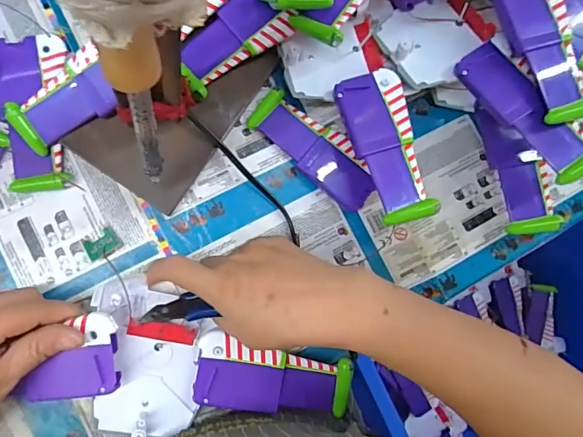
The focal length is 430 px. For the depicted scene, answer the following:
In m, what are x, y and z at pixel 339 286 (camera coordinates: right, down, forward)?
(0.029, 0.042, 0.274)

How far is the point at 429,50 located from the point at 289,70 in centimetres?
11.5

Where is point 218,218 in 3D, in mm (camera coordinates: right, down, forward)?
(-61, 0, 351)

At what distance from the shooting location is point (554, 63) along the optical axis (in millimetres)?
326

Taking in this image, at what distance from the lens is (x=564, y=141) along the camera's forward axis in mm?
325

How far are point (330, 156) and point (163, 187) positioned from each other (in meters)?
0.14

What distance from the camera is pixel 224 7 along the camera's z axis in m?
0.33

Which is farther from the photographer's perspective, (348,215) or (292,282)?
(348,215)

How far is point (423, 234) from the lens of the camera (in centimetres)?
37.9

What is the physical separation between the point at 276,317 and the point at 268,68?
20.2cm

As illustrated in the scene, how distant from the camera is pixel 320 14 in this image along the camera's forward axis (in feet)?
1.05

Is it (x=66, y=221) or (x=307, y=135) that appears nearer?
(x=66, y=221)

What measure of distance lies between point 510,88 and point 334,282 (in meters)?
0.20

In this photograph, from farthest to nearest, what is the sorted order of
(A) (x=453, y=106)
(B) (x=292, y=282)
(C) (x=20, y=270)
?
(A) (x=453, y=106), (C) (x=20, y=270), (B) (x=292, y=282)

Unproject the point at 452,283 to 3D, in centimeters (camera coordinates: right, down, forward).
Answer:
(13.4, 5.4, 38.1)

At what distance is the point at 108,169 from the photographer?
31.7 cm

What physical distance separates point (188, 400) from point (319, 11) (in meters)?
0.30

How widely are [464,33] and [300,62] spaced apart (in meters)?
0.14

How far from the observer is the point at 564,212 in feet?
1.34

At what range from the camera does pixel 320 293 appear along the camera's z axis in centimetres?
27.3

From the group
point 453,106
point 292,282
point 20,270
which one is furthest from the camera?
point 453,106

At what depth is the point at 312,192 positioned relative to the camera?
370 mm
